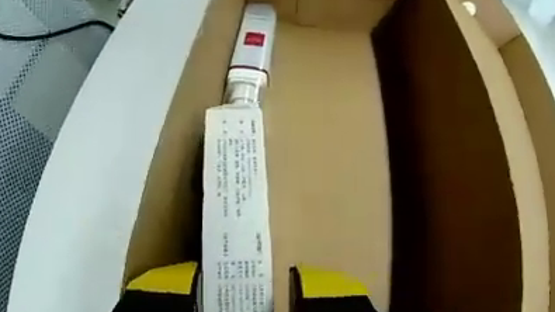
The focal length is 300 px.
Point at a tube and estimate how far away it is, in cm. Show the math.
Location: (253, 45)
Endpoints: (234, 52), (270, 57)
Apparent size = sqrt((270 - 234)**2 + (57 - 52)**2) = 36 px
Physical size ~ 2.6 cm
Distance = focal length * physical size / apparent size = 300 * 2.6 / 36 = 21.7 cm
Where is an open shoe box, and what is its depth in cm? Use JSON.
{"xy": [457, 131], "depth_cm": 14.0}
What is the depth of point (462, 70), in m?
0.140
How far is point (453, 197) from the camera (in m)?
0.132
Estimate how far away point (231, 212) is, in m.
0.119
